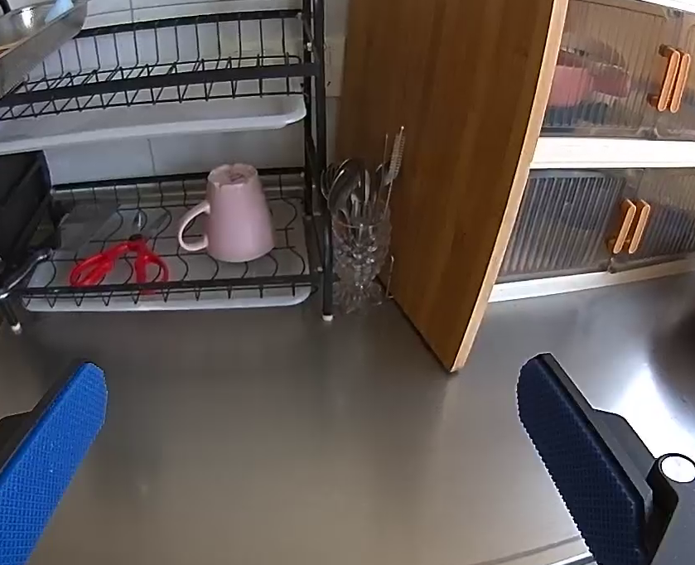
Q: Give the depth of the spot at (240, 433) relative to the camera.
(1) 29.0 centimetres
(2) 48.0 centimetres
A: 2
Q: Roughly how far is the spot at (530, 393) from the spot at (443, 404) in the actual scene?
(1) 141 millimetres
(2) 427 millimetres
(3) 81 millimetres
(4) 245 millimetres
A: 2
